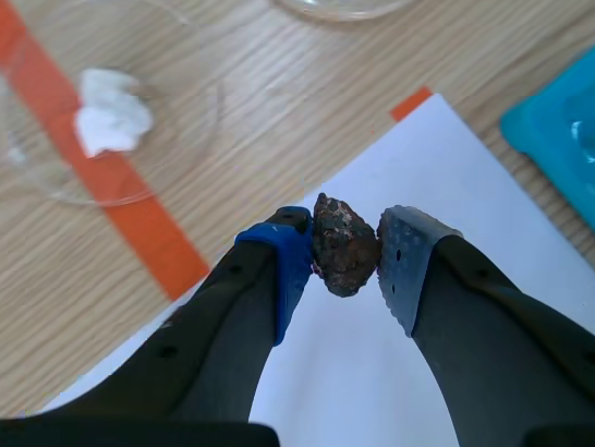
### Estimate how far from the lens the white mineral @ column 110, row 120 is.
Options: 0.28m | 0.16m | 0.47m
0.16m

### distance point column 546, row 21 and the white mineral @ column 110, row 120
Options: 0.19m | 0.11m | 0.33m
0.19m

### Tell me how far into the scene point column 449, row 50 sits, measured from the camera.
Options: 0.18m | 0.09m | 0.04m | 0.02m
0.18m

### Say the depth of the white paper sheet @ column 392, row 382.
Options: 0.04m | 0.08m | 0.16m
0.16m

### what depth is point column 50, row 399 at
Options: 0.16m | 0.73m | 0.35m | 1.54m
0.16m

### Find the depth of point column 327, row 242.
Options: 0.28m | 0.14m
0.14m

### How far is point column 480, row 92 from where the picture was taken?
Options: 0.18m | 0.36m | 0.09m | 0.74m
0.18m

